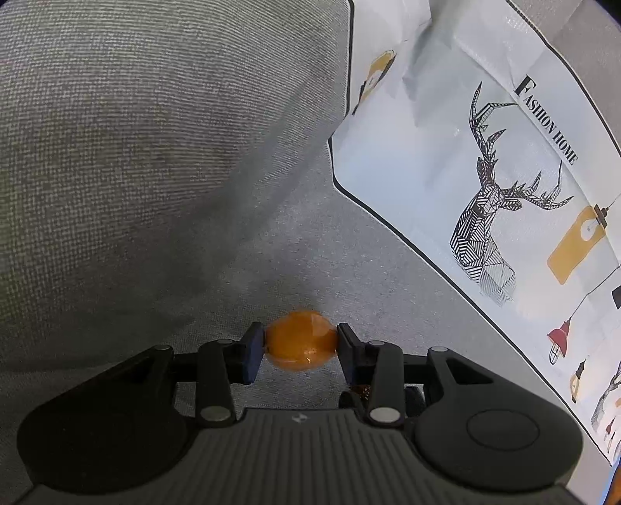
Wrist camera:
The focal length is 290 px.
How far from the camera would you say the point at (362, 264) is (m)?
0.230 m.

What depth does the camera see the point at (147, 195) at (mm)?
71 mm.

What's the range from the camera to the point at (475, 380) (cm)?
7.2 cm.

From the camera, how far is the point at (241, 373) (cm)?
10.0 cm.

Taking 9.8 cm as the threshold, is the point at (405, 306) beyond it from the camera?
Yes.

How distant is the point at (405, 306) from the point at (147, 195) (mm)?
216 mm.

